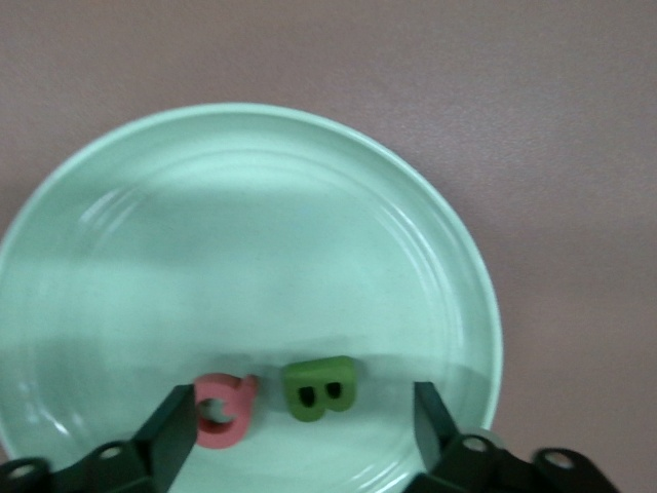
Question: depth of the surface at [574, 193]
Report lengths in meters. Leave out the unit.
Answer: 0.17

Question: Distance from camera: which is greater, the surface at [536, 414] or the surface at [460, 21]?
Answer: surface at [536, 414]

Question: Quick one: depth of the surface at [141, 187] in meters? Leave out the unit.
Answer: 0.16

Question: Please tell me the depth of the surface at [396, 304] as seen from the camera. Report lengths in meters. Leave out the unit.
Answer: 0.17

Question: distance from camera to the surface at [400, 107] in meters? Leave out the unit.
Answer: 0.16

